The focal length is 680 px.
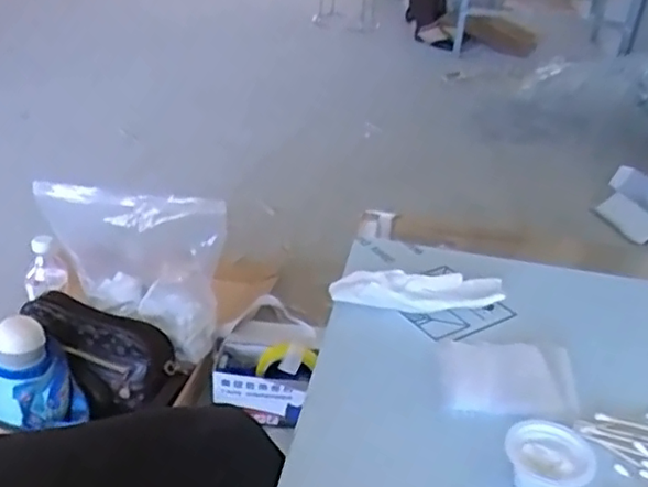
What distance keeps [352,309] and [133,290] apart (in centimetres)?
60.9

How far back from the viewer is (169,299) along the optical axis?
3.469ft

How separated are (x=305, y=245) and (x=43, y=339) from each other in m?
0.757

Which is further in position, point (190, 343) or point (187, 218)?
point (190, 343)

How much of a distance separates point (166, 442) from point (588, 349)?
1.138 feet

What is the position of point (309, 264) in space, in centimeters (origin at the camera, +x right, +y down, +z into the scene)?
(-3.1, 4.7, 149.3)

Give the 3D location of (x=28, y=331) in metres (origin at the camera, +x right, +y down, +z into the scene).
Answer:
(-0.407, 0.121, 0.939)

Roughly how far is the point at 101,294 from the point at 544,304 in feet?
2.376

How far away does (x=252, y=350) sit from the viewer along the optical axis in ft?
3.543

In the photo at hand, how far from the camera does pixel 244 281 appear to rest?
1.399m

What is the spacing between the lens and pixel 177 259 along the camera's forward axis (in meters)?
1.034

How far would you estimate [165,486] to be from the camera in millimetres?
420

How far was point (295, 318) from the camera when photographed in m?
1.209

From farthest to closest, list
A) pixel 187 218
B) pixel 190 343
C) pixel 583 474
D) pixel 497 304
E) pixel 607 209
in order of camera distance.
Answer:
pixel 607 209, pixel 190 343, pixel 187 218, pixel 497 304, pixel 583 474

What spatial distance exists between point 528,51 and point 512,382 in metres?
2.519

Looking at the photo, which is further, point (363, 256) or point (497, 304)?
point (363, 256)

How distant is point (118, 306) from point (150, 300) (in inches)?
2.08

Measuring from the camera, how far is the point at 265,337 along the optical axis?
1.117 meters

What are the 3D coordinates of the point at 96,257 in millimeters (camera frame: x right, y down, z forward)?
(-378, 23, 1135)

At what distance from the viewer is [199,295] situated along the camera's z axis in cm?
105.7

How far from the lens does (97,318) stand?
1.022 metres

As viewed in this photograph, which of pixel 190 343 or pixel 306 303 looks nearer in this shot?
pixel 190 343

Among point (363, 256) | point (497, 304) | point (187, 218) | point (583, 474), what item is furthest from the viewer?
point (187, 218)
